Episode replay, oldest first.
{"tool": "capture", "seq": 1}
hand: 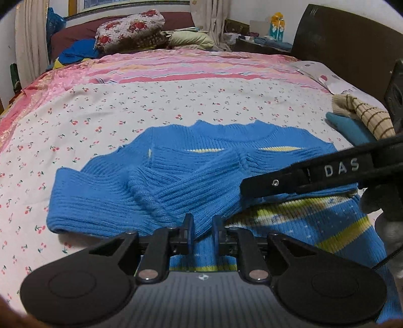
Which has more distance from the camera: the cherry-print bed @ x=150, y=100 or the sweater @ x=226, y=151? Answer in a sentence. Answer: It would be the cherry-print bed.
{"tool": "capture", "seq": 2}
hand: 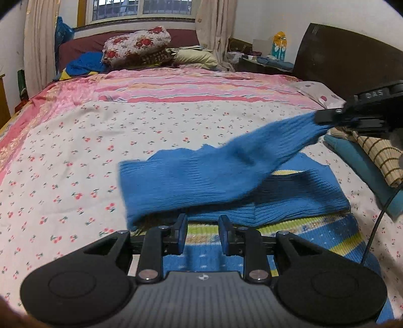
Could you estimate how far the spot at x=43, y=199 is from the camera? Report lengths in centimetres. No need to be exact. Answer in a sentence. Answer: That's 22 centimetres.
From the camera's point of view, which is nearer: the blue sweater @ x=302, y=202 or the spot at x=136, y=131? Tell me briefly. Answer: Going with the blue sweater @ x=302, y=202.
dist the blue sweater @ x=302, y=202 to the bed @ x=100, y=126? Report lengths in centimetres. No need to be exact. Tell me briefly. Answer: ~45 centimetres
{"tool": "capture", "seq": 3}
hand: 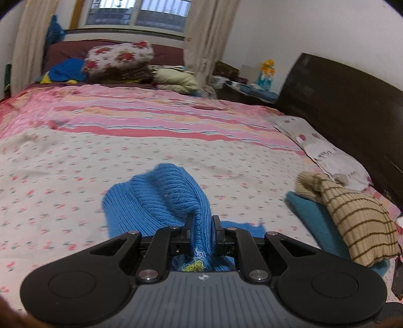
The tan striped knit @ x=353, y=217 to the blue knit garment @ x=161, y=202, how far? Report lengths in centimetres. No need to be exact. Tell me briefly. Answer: Around 33 centimetres.
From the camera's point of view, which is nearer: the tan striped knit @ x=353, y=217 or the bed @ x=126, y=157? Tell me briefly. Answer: The tan striped knit, it seems.
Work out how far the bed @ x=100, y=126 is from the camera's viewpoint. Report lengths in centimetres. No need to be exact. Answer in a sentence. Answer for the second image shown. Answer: Its depth is about 39 centimetres.
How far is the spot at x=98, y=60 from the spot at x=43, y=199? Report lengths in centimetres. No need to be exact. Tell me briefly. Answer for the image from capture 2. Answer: 171 centimetres
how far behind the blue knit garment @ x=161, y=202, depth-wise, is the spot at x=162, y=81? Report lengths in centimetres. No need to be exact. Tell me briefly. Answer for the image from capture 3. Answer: 125 centimetres behind.
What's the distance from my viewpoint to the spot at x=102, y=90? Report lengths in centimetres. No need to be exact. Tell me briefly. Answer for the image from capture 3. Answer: 85 centimetres from the camera.
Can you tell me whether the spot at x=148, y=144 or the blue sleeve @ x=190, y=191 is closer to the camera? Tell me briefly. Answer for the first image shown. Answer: The blue sleeve @ x=190, y=191, it seems.
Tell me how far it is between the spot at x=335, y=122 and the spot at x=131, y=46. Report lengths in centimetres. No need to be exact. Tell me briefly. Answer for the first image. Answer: Somewhere around 157 centimetres.
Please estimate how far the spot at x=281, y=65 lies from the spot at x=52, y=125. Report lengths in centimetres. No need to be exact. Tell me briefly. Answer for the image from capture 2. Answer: Roughly 171 centimetres.
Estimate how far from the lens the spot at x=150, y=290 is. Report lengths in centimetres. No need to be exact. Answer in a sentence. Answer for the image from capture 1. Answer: Its depth is about 5 centimetres.
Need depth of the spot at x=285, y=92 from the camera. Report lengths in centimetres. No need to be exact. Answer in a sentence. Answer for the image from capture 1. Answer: Its depth is about 56 centimetres.
